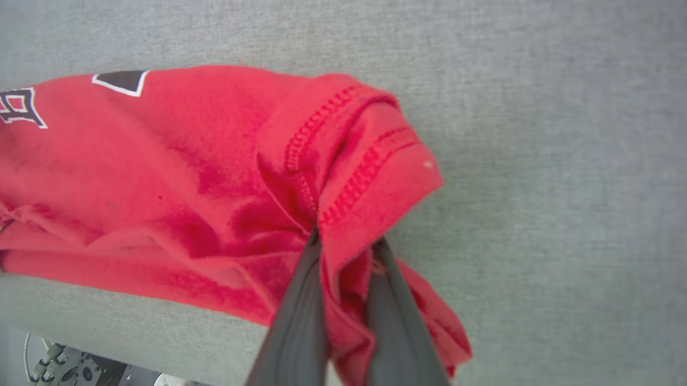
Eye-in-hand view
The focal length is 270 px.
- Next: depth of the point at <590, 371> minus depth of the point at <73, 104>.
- roughly -1.4 inches
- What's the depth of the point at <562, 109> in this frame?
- roughly 4.2 inches
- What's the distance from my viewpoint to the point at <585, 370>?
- roughly 4.3 inches
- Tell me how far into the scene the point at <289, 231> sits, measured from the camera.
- roughly 4.9 inches
